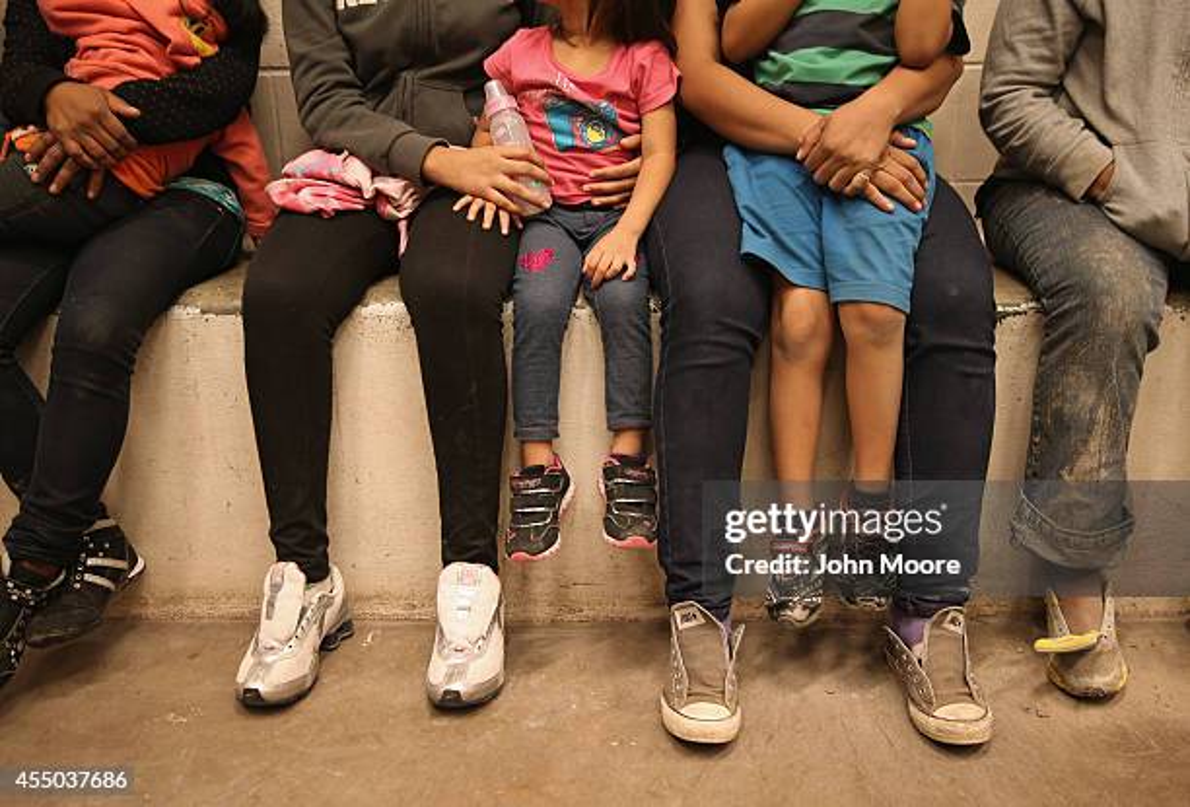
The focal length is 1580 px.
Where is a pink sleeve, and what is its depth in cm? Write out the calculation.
Location: (654, 76)
Edges: (652, 43), (654, 109)
Size in the image = sqrt((654 - 652)**2 + (109 - 43)**2) = 66 px
Physical size ~ 9.7 cm
Distance = focal length * physical size / size in the image = 1580 * 9.7 / 66 = 232.2 cm
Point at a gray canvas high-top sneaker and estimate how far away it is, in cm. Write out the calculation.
Location: (700, 677)
Edges: (697, 603), (704, 741)
Size in the image = sqrt((704 - 697)**2 + (741 - 603)**2) = 138 px
Physical size ~ 18.6 cm
Distance = focal length * physical size / size in the image = 1580 * 18.6 / 138 = 213.0 cm
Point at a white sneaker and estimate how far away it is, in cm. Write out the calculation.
Location: (292, 636)
Edges: (257, 704), (331, 566)
Size in the image = sqrt((331 - 257)**2 + (704 - 566)**2) = 157 px
Physical size ~ 22.0 cm
Distance = focal length * physical size / size in the image = 1580 * 22.0 / 157 = 221.4 cm
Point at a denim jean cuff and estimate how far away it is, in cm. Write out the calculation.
Location: (1068, 539)
Edges: (1010, 526), (1126, 551)
Size in the image = sqrt((1126 - 1010)**2 + (551 - 526)**2) = 119 px
Physical size ~ 16.6 cm
Distance = focal length * physical size / size in the image = 1580 * 16.6 / 119 = 220.4 cm
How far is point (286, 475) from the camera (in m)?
2.213
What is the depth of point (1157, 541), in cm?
238.6
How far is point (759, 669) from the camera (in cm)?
226.6
